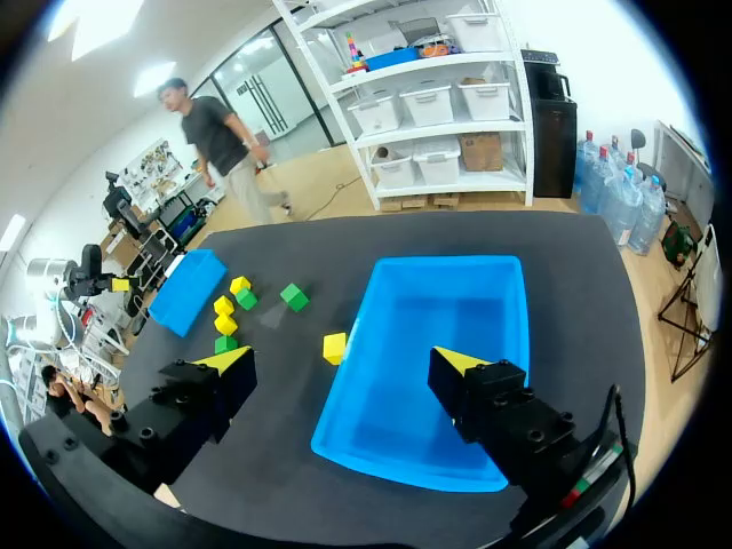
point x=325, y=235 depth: 0.50 m
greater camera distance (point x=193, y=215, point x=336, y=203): Point x=193, y=215
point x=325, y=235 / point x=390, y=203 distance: 1.31 m
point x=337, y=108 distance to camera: 1.25 m
